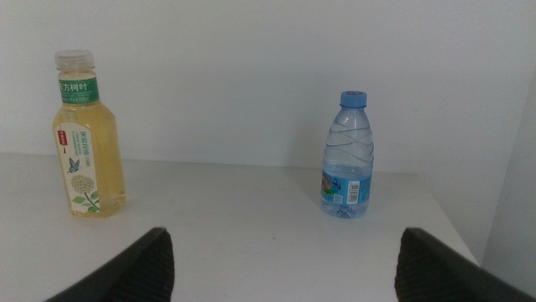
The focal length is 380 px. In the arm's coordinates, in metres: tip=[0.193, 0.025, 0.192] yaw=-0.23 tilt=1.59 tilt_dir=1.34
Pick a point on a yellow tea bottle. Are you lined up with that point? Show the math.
Yellow tea bottle: at (85, 128)
Where the gripper would land if lowered vertically: below the image
Offset right in the image: about -0.217 m
Offset up in the image: about 0.323 m
Image right, in the arm's axes = (cos(yaw), sin(yaw)) = (cos(-0.23), sin(-0.23)) = (0.974, -0.228)
Image up, in the arm's axes = (-sin(yaw), cos(yaw)) = (0.228, 0.974)
Move = offset right * image right + offset up * image up = -0.217 * (0.974, -0.228) + 0.323 * (0.228, 0.974) = (-0.138, 0.364) m
New position = tip + move = (0.193, 0.025) + (-0.138, 0.364) = (0.055, 0.389) m
Length of the move = sqrt((-0.138)^2 + 0.364^2) = 0.389 m
Lined up (within 0.02 m)? 0.389 >= 0.02, so no
